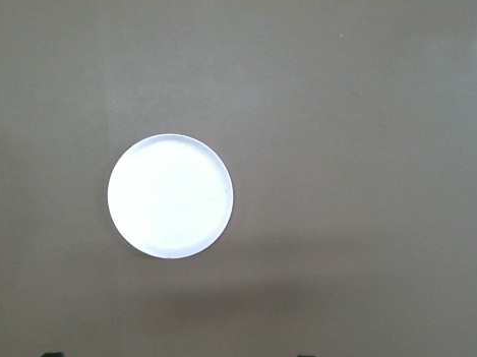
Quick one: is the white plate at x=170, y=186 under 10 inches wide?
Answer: yes
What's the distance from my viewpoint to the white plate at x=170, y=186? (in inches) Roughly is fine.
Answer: Roughly 23 inches.
